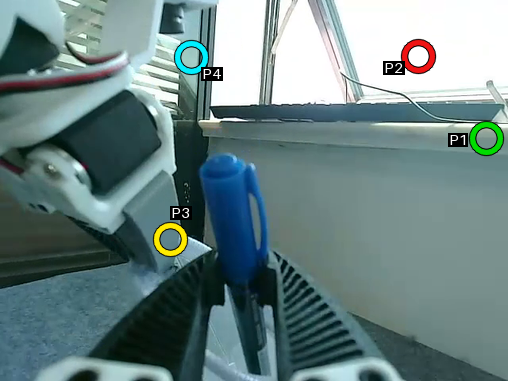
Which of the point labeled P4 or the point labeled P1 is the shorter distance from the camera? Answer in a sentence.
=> Weighing the point labeled P4 against the point labeled P1 for camera distance, the nearer is the point labeled P1.
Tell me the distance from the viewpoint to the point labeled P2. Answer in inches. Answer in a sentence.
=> Relative to the camera, the point labeled P2 sits at a depth of 34.7 inches.
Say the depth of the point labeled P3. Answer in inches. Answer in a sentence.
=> The camera is separated from the point labeled P3 by 6.0 inches.
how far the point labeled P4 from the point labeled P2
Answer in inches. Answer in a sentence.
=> The estimated distance from the point labeled P2 to the point labeled P4 is 21.7 inches.
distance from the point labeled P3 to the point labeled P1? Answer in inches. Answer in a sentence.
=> Between the point labeled P3 and the point labeled P1, the distance is 13.5 inches.
